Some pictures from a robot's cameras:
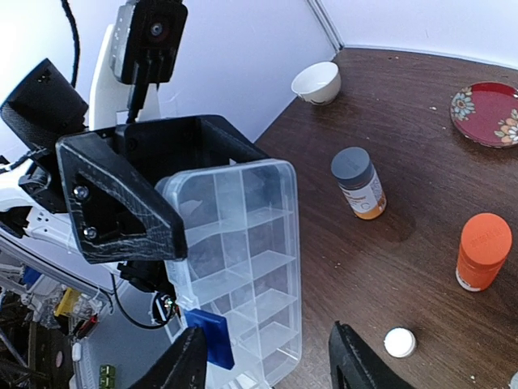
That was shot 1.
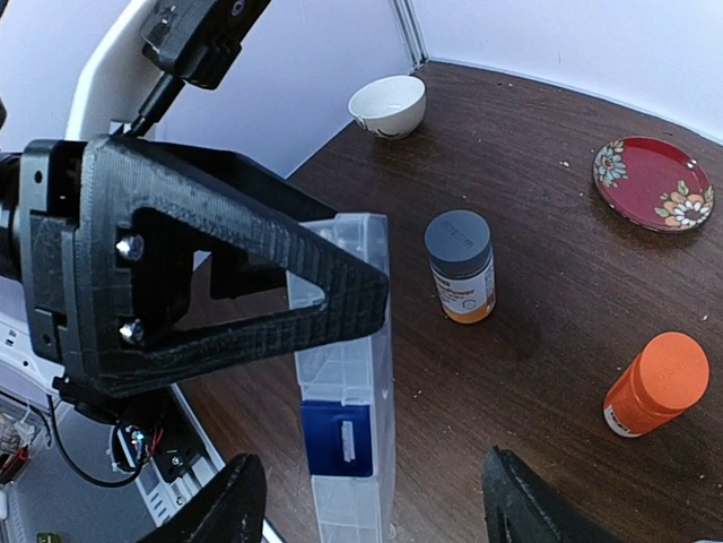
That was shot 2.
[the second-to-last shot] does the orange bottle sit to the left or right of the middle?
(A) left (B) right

B

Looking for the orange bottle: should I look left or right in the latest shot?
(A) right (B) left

A

